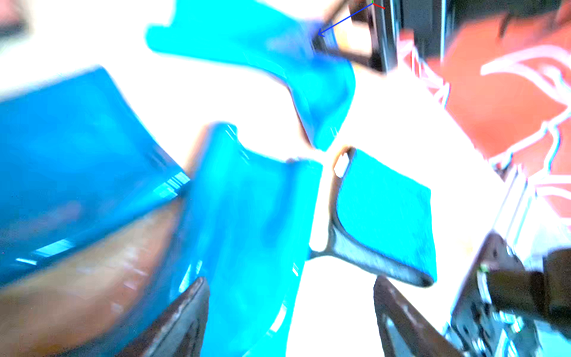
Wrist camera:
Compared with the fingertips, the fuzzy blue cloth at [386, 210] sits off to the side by 135 mm to the right.
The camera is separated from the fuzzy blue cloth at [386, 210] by 275 mm.
